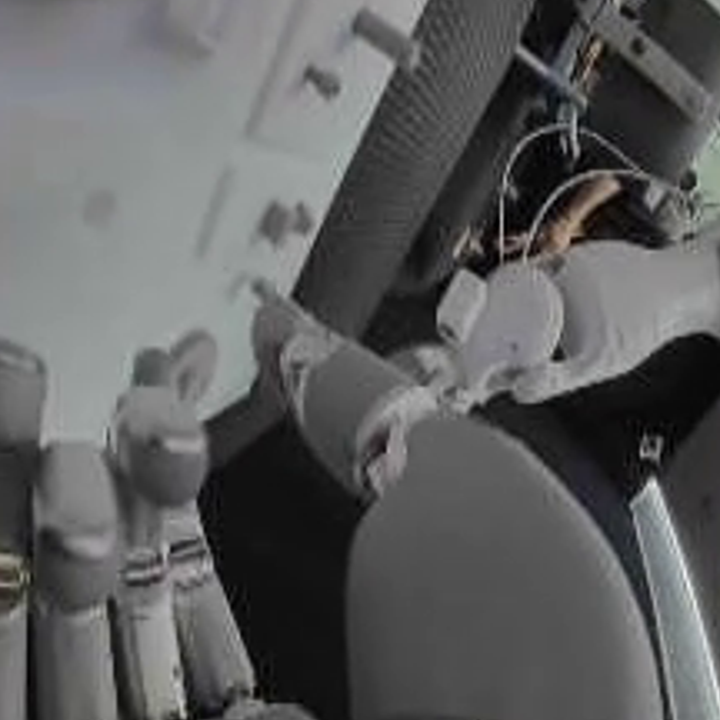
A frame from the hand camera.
Compared with the spot at pixel (x=445, y=21), is the spot at pixel (x=555, y=275) closer to the camera? Answer yes or no. no
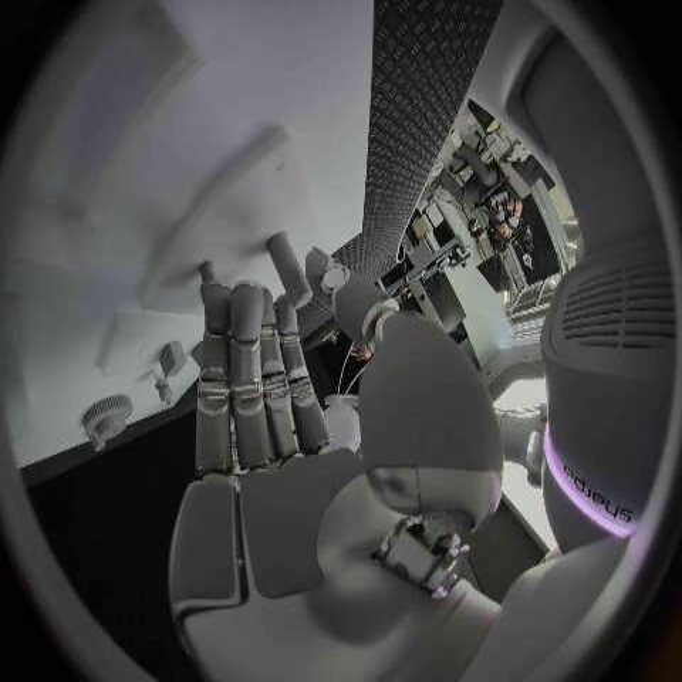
Compared with the spot at pixel (x=475, y=324), is the spot at pixel (x=414, y=299) closer to the camera? Answer yes or no. yes
